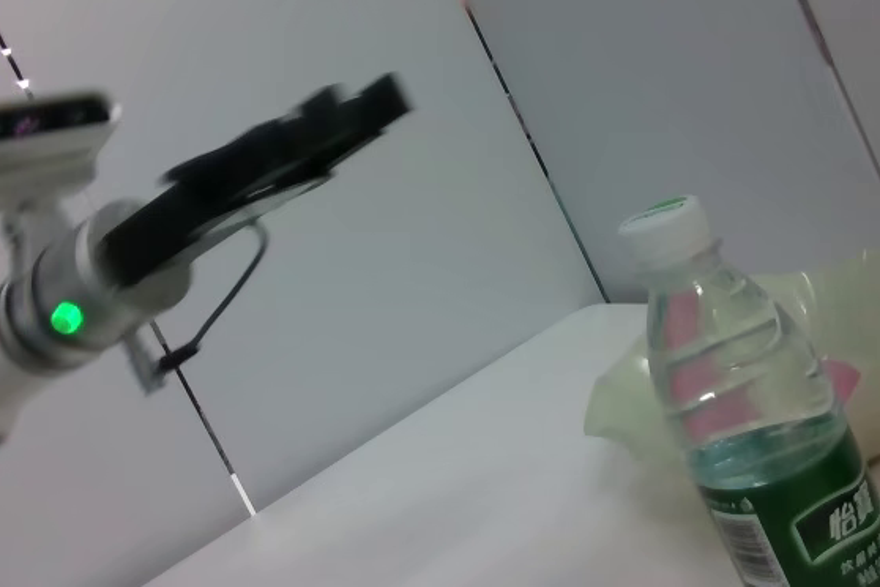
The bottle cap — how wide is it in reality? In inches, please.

1.2 inches

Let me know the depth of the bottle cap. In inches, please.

13.3 inches

